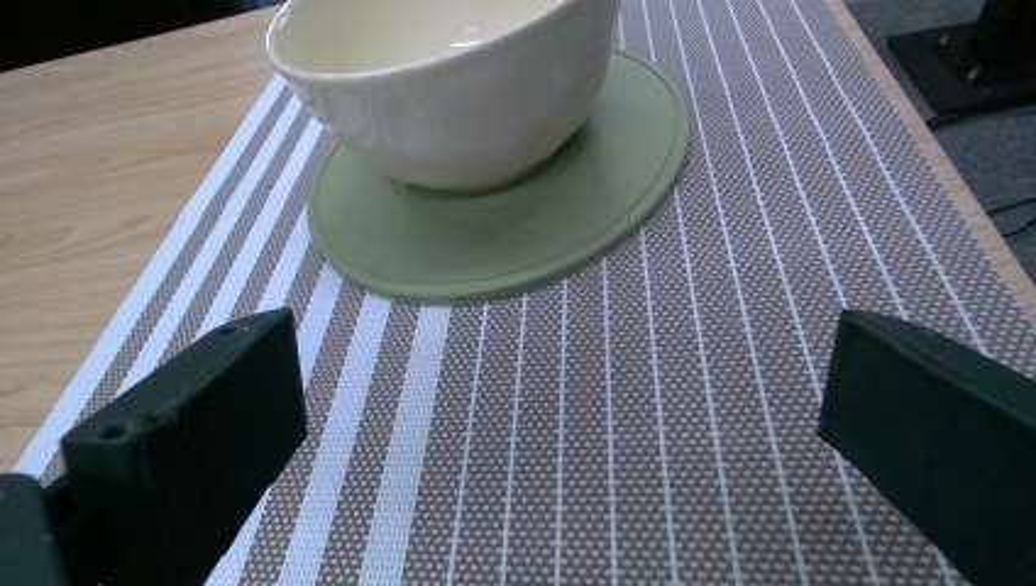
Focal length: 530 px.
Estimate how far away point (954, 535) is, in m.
0.068
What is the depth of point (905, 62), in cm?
120.2
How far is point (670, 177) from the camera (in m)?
0.184
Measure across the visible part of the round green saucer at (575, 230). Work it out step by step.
True span ≈ 14.5 cm
Edge pixels: (323, 256), (690, 128)
Apparent span = √((690 − 323)² + (256 − 128)²) = 389 px
